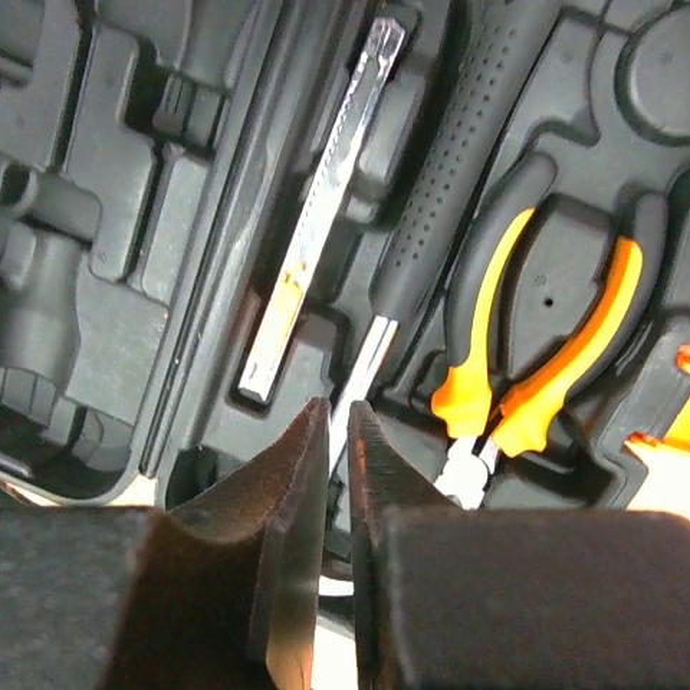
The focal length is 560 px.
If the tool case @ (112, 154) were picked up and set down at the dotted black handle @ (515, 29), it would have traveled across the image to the right.
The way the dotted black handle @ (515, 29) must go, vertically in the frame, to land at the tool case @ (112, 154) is down.
